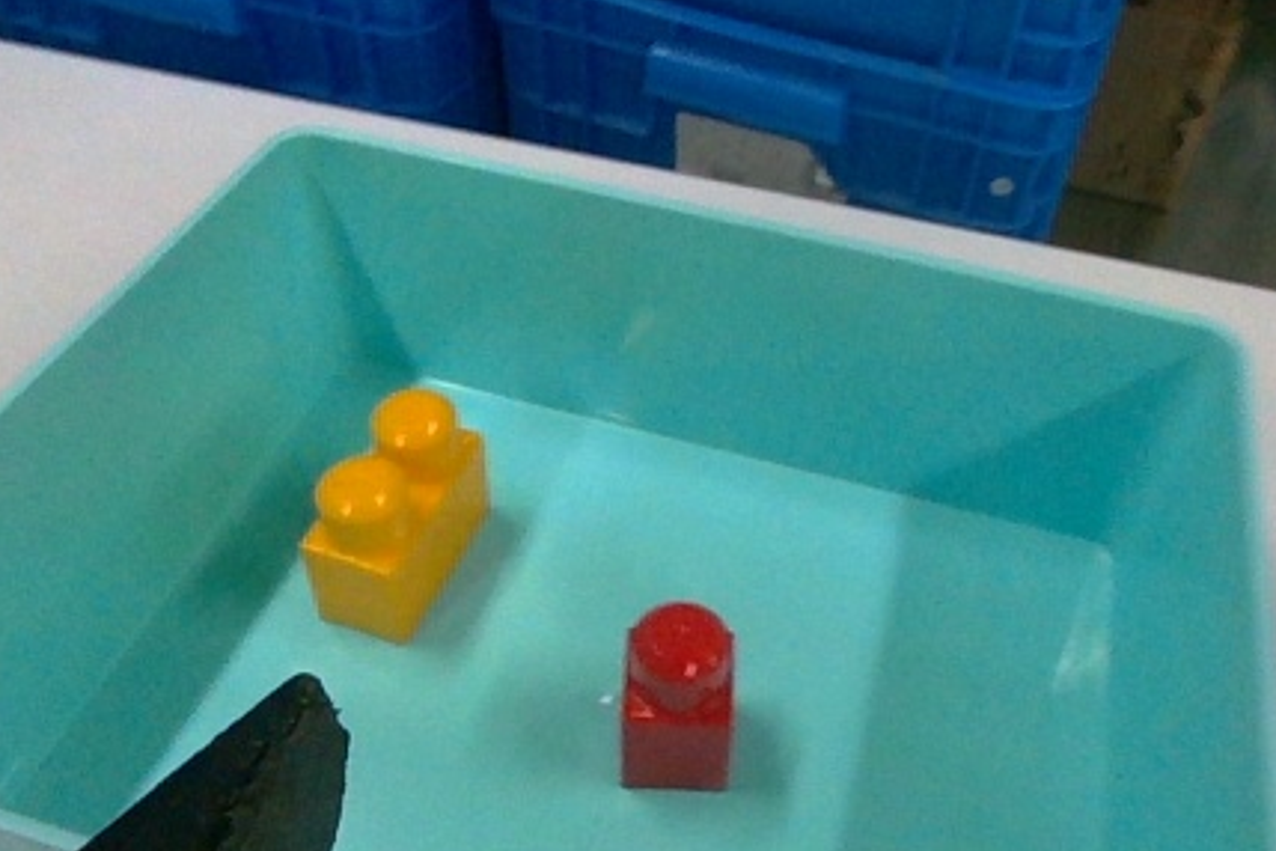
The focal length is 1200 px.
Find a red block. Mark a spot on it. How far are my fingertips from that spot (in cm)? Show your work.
Where the fingertips would meet: at (826, 689), depth ≈ 10.1 cm
Red block: at (676, 703), depth ≈ 31.6 cm
Forward = object depth - fingertip depth = 31.6 - 10.1 = 21.5 cm
Right of the fingertips ≈ -2.0 cm
Down from the fingertips ≈ 5.3 cm
Distance = sqrt(forward^2 + right^2 + down^2) = sqrt(21.5^2 + (-2.0)^2 + 5.3^2) = 22.2 cm
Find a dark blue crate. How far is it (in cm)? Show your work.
Pixel: (959, 150)
Edges: (503, 46), (1065, 179)
Size in pixels = sqrt((1065 - 503)^2 + (179 - 46)^2) = 578 px
Actual size ≈ 30.5 cm
Distance from the camera = focal length * actual size / size in pixels = 1200 * 30.5 / 578 = 63.3 cm
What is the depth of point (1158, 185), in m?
1.014
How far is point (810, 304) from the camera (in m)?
0.387
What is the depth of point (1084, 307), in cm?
36.2
